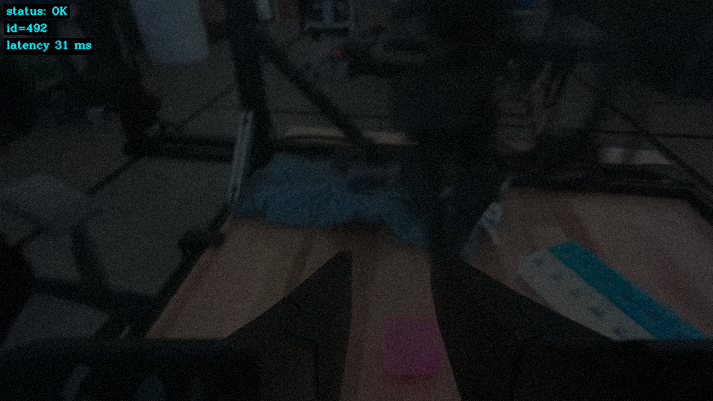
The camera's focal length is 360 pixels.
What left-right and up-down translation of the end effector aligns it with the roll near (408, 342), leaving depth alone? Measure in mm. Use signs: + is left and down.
[-41, 205]
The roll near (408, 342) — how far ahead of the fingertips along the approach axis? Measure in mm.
196
